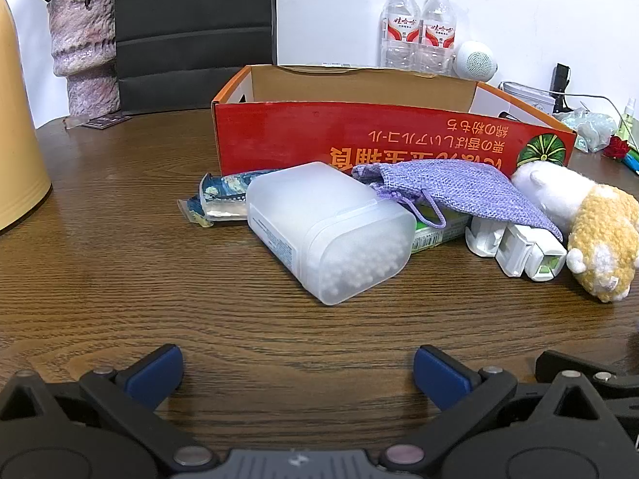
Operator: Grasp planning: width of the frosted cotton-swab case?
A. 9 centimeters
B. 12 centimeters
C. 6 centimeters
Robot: C
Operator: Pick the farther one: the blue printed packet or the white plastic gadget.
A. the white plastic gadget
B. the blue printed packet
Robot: B
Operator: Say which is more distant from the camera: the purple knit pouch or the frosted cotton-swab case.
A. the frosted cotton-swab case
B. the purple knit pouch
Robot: B
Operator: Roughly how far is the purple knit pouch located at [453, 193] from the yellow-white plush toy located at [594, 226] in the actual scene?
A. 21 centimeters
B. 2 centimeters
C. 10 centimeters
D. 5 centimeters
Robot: C
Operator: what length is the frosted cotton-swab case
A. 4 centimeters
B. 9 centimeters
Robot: B
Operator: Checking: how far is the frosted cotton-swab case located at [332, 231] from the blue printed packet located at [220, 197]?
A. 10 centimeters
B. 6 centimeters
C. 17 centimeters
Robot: A
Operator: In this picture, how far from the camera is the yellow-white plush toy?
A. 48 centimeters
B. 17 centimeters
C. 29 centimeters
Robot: B
